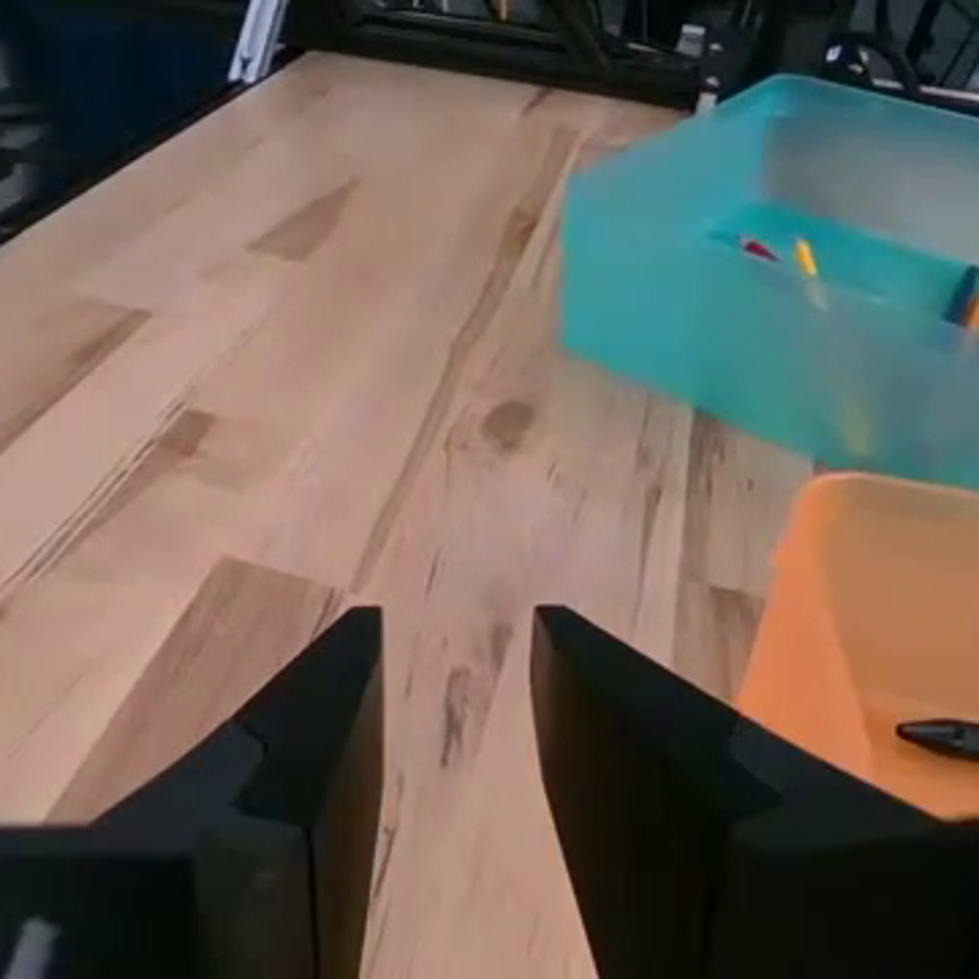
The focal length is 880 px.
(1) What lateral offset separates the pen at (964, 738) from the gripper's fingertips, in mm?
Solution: 134 mm right
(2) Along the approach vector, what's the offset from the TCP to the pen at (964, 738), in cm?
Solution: 8.8 cm
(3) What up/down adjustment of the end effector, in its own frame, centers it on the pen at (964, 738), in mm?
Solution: 80 mm down
